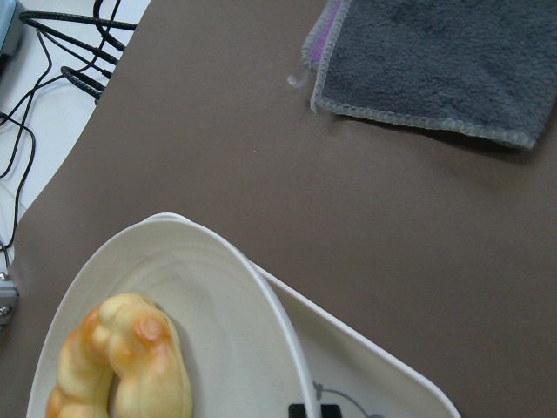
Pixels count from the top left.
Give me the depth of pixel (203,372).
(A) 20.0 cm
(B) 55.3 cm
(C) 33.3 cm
(A) 20.0 cm
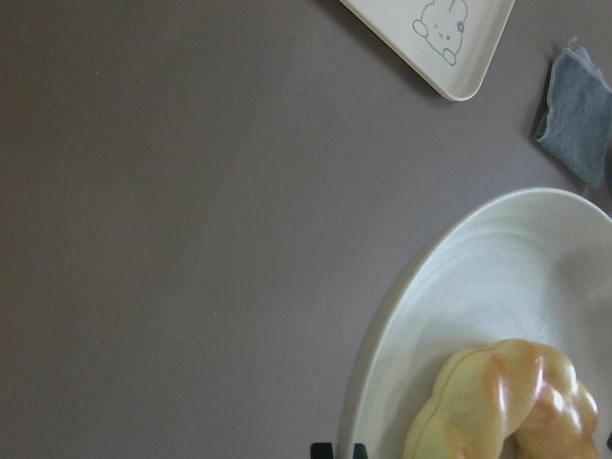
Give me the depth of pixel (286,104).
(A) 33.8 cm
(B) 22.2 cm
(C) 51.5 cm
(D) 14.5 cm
(A) 33.8 cm
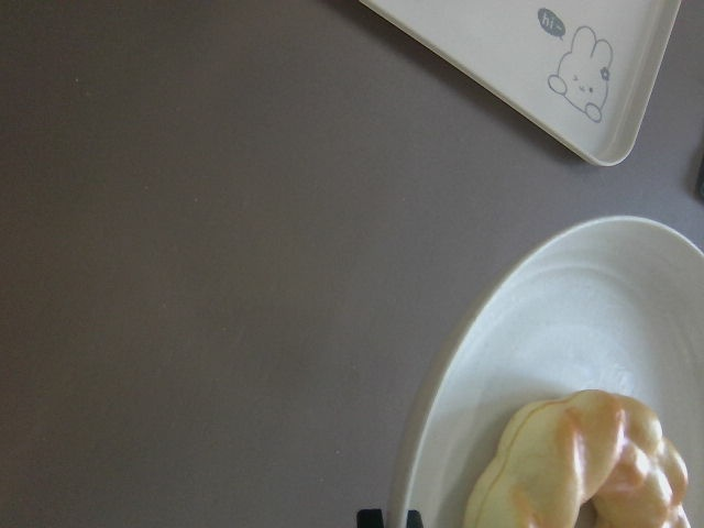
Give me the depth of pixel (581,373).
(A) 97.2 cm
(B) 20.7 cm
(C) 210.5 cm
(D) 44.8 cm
(B) 20.7 cm
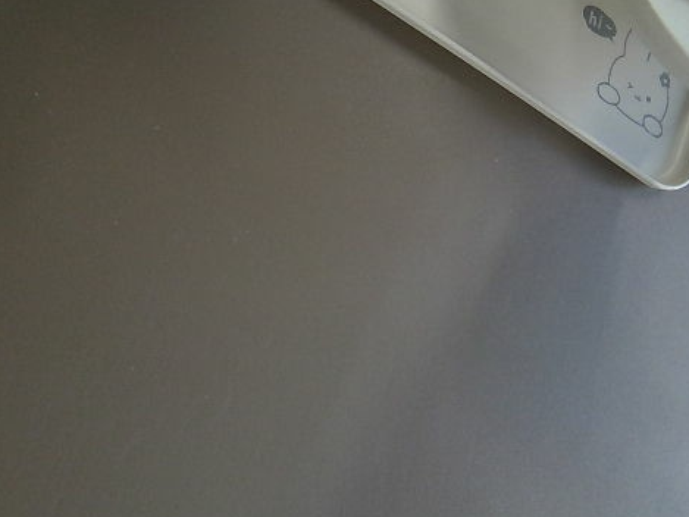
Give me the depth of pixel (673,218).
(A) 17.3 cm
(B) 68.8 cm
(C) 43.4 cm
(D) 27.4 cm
(C) 43.4 cm
